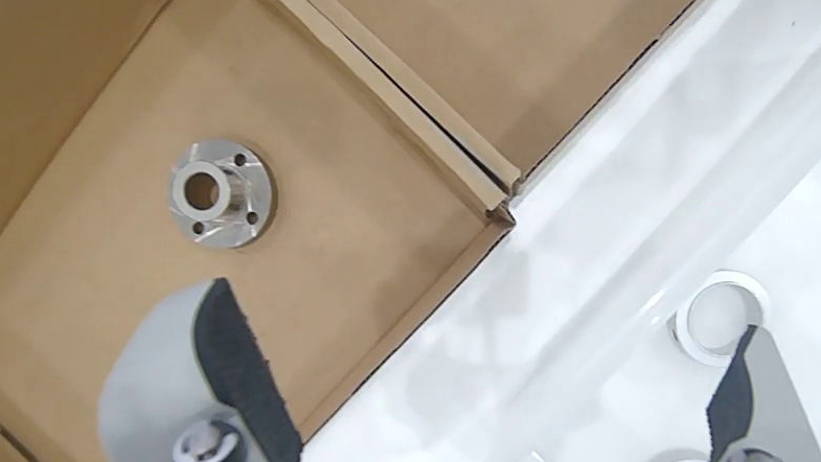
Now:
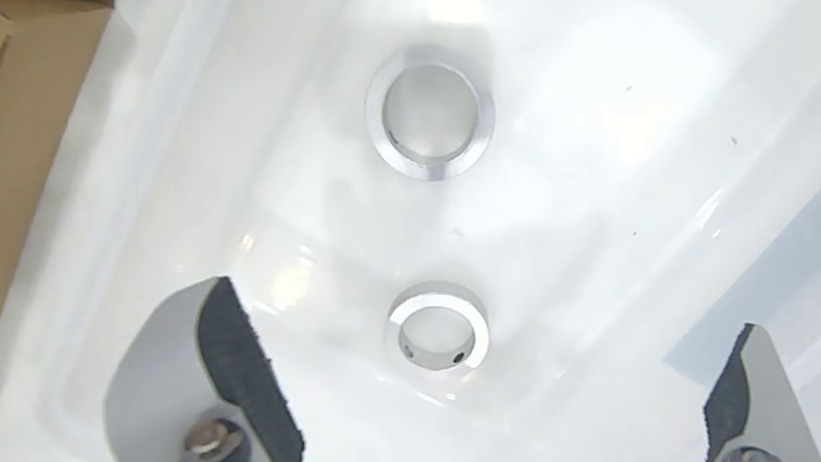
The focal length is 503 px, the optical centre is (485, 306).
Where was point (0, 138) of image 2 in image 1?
[437, 292]
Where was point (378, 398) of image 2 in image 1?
out of view
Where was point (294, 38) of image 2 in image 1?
[625, 251]
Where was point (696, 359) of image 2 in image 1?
out of view
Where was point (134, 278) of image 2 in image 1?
[435, 412]
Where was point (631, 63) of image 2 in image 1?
out of view
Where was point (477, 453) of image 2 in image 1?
out of view
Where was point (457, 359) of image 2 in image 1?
out of view
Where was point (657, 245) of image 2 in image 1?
out of view
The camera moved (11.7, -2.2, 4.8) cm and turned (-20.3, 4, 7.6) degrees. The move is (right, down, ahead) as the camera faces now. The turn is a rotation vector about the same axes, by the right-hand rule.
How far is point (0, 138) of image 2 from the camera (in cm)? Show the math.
Same point in image 1: (437, 292)
Lens distortion: too large to triangulate
Depth by eye ≈ 15.2 cm
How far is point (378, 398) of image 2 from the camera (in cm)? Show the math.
Same point in image 1: out of view, so can't triangulate
Depth by eye ≈ 25.7 cm
